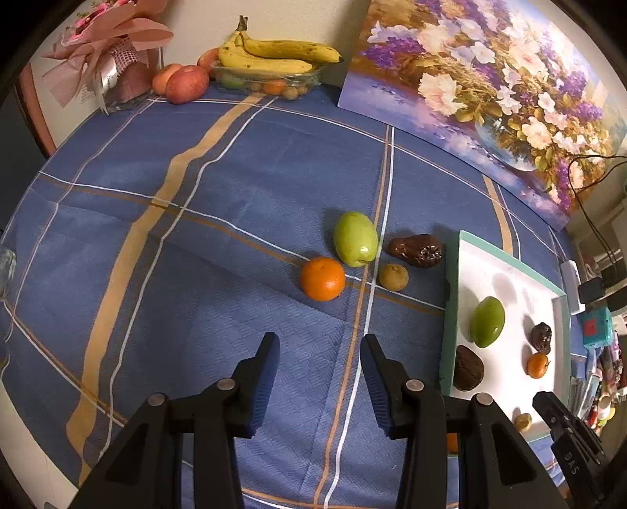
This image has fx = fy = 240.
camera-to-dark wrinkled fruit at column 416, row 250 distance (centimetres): 21
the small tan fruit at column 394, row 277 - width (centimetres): 3
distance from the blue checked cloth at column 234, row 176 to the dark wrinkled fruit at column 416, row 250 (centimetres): 20
